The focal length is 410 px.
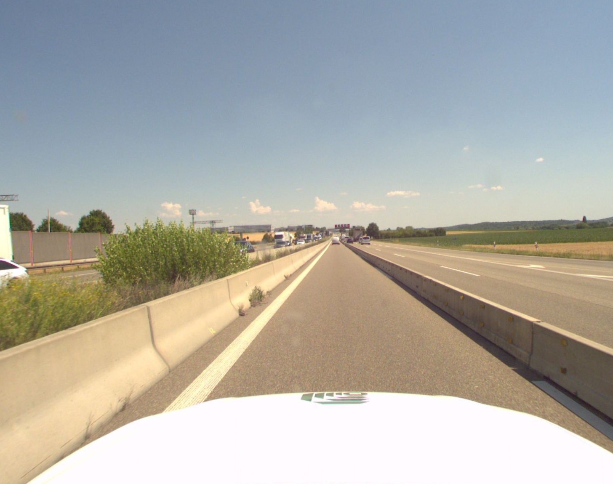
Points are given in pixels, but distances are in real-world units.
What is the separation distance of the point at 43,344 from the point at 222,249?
653 centimetres

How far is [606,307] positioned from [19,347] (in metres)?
10.1

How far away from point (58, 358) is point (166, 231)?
688 centimetres

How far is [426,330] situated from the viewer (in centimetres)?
662

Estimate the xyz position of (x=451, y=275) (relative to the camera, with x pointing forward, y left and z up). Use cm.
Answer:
(1646, -600, -136)

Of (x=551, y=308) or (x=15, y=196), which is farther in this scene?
(x=15, y=196)

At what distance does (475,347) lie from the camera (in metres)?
5.64

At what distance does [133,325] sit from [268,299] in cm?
626

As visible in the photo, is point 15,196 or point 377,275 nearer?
point 377,275

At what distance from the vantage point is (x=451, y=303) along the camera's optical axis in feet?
26.1

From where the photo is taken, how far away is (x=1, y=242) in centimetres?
1803

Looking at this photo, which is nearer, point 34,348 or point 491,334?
point 34,348

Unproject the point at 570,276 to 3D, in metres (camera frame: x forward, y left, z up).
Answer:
(15.24, -10.21, -1.31)

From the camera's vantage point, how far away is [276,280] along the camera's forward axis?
14106 millimetres

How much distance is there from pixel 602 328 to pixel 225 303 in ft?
21.8

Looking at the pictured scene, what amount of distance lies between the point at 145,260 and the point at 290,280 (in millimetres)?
7547

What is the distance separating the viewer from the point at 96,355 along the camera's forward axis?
384 cm

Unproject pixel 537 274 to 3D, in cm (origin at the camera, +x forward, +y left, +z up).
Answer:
(1634, -956, -131)

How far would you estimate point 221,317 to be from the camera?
735 centimetres

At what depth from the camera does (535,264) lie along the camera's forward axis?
22.3 m

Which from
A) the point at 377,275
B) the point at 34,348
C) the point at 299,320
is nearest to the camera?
the point at 34,348

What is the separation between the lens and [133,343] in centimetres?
446

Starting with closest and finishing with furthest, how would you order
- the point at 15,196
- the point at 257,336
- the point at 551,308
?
the point at 257,336 < the point at 551,308 < the point at 15,196
